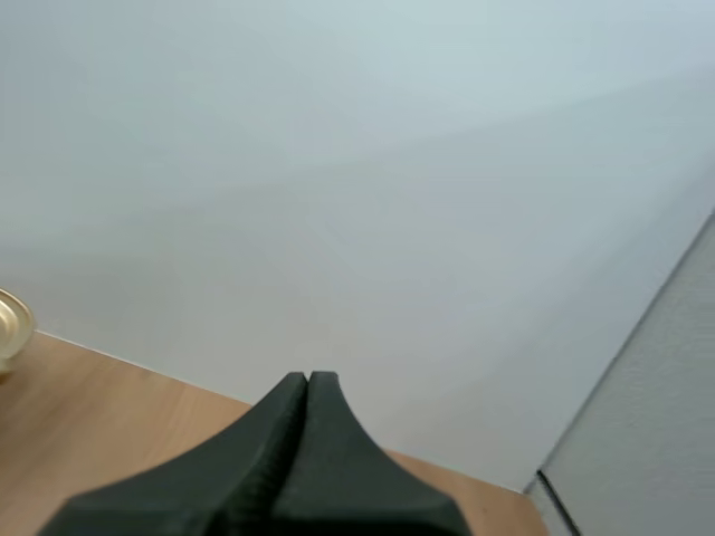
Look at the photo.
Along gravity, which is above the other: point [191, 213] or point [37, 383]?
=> Point [191, 213].
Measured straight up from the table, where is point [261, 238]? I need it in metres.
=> 0.213 meters.
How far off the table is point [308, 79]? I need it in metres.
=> 0.385 meters.
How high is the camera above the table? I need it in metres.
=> 0.351 meters.
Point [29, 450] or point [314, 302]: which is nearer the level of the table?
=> Point [29, 450].
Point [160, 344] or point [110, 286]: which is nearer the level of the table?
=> Point [160, 344].
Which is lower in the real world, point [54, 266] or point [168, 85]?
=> Point [54, 266].
